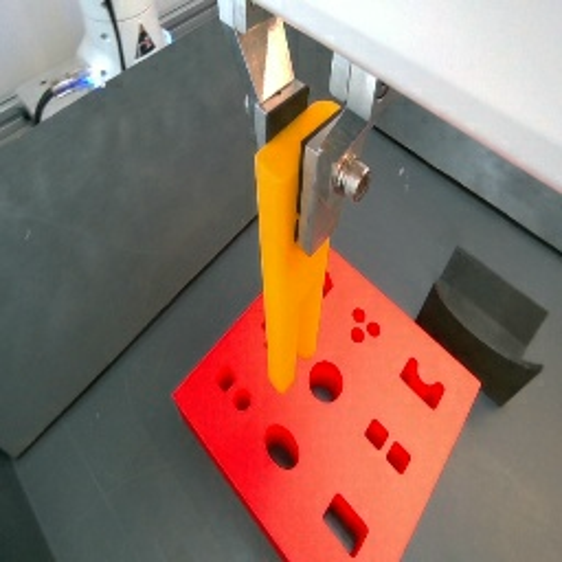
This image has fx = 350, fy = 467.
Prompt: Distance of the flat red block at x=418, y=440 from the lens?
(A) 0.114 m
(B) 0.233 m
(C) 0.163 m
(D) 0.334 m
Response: D

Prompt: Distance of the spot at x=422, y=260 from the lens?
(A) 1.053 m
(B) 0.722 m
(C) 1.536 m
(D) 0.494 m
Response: D

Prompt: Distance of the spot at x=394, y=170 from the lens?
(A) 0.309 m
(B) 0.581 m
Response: B

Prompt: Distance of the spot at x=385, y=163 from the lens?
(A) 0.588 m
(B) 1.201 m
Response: A

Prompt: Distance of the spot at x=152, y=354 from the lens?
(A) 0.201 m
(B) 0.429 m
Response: B

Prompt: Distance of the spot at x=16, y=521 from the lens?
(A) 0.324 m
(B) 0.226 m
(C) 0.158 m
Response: A

